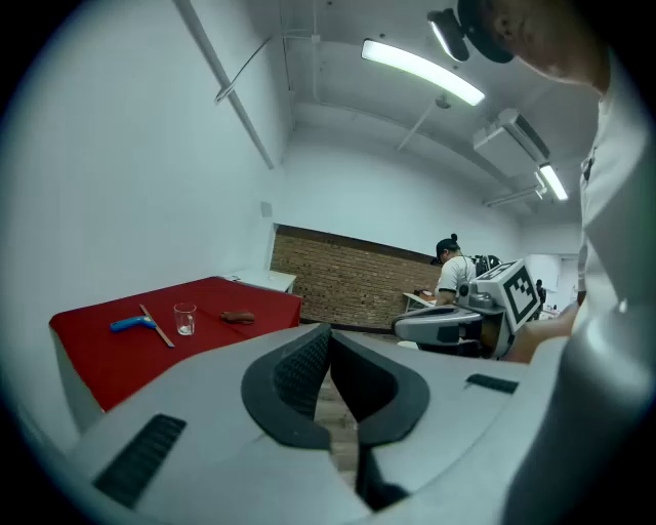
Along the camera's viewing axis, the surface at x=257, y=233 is 198.9 centimeters out.
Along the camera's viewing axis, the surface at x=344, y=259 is 233.6 centimeters out.
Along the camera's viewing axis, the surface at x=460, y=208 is 231.4 centimeters out.
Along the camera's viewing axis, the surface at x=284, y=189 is 208.5 centimeters out.
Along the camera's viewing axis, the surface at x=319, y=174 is 210.8 centimeters out.
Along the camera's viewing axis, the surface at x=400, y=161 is 218.8 centimeters out.
